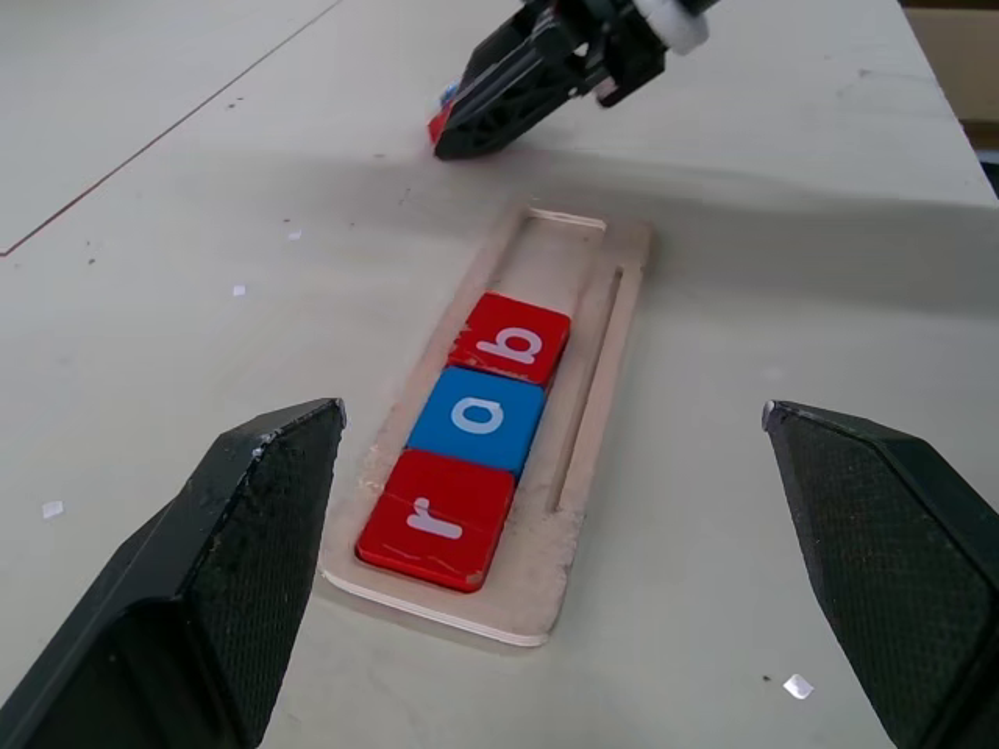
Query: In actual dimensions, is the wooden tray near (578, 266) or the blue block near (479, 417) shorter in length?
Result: The blue block
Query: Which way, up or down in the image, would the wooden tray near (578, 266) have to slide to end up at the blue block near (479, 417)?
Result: Down
